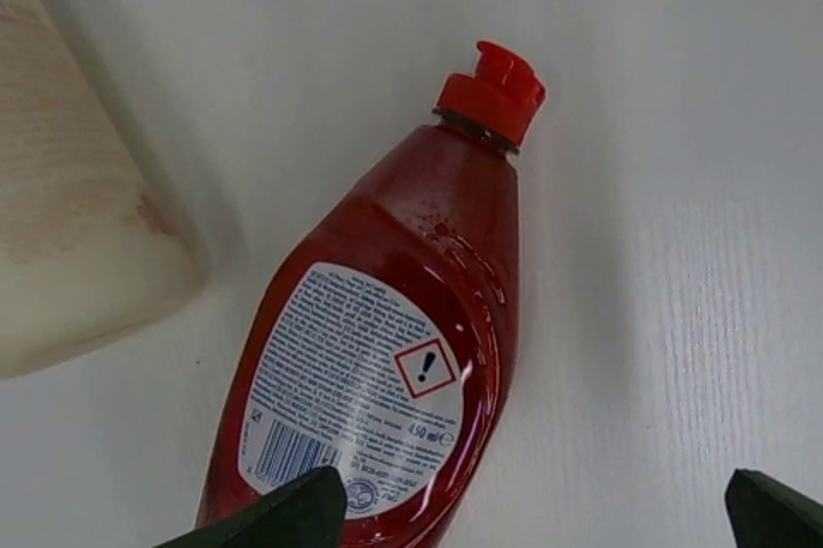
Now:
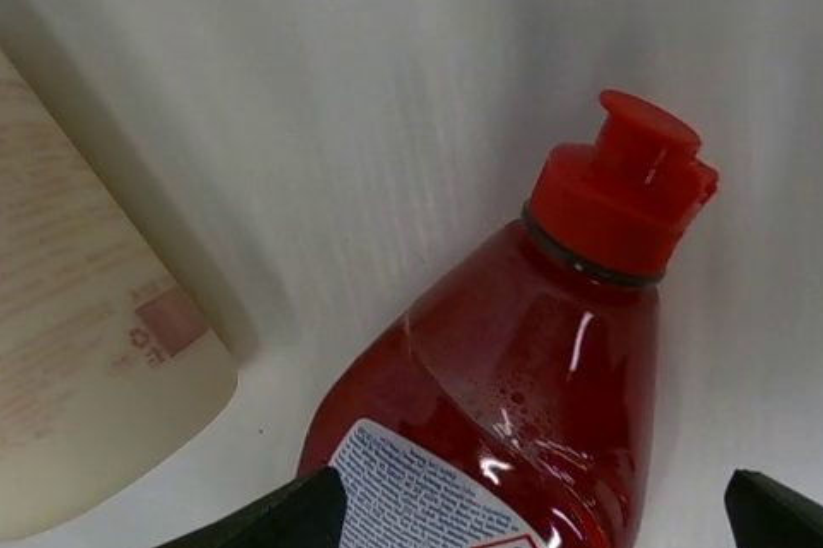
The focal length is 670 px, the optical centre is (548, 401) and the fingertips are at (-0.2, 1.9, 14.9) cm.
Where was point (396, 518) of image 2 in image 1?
[336, 338]
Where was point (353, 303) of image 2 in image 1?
[293, 228]
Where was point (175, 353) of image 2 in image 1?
[164, 233]
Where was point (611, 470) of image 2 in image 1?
[497, 278]
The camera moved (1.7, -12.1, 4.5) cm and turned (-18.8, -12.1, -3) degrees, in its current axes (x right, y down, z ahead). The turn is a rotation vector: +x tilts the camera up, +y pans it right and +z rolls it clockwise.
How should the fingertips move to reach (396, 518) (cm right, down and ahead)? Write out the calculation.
Match in image 1: (336, 338)
Lens distortion: small
Without the rotation = (336, 338) rotated by (18.8, 12.1, 3) degrees = (483, 100)
Disparity in y = 100 - 518 = -418 px
Pixels from centre = 100 - 401 = -301 px
Depth = (focal length · move down - pixels from centre · move ahead) / disparity = (670 · (-12.1) - (-301) · 4.5) / (-418) = (-8107 - (-1354.5)) / (-418) = -6752.5 / (-418) = 16.2 cm
Right of the camera = (x - centre x) · depth / focal length = (396 - 548) · 16.2 / 670 = -3.7 cm
Down from the camera = (y - centre y) · depth / focal length = (518 - 401) · 16.2 / 670 = 2.8 cm
From the fingertips = (right, down, depth) - fingertips = (-3.7, 2.8, 16.2) - (-0.2, 1.9, 14.9) = (-3.5, 0.9, 1.3) cm
Would the fingertips close on that exact spot? maybe
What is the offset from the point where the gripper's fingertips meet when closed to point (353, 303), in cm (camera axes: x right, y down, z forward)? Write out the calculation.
Match in image 1: (293, 228)
Lens distortion: small
Without the rotation = (293, 228) rotated by (18.8, 12.1, 3) degrees = (436, -31)
Disparity in y = -31 - 303 = -334 px
Pixels from centre = -31 - 401 = -432 px
Depth = (focal length · move down - pixels from centre · move ahead) / disparity = (670 · (-12.1) - (-432) · 4.5) / (-334) = (-8107 - (-1944)) / (-334) = -6163 / (-334) = 18.5 cm
Right of the camera = (x - centre x) · depth / focal length = (353 - 548) · 18.5 / 670 = -5.4 cm
Down from the camera = (y - centre y) · depth / focal length = (303 - 401) · 18.5 / 670 = -2.7 cm
From the fingertips = (right, down, depth) - fingertips = (-5.4, -2.7, 18.5) - (-0.2, 1.9, 14.9) = (-5.2, -4.6, 3.6) cm
Would the fingertips close on that exact spot? no
